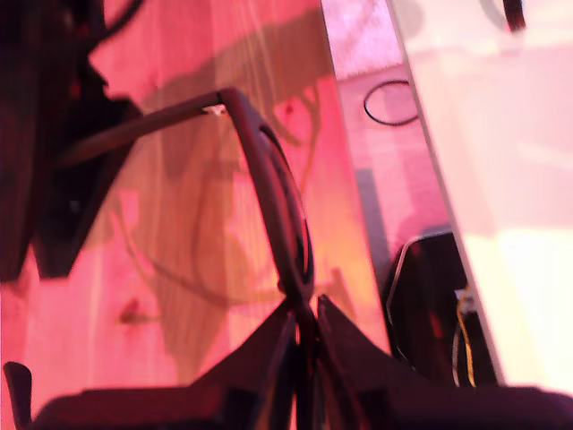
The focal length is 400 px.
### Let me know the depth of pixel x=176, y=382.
About 22.6 cm.

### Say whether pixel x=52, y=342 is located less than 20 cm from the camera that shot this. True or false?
False.

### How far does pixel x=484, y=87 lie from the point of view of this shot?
About 23.2 cm.

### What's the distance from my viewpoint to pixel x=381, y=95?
About 101.0 cm.

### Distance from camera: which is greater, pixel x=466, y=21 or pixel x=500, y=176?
Pixel x=466, y=21.

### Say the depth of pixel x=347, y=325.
About 10.8 cm.

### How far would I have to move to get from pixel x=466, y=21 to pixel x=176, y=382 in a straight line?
About 27.3 cm.

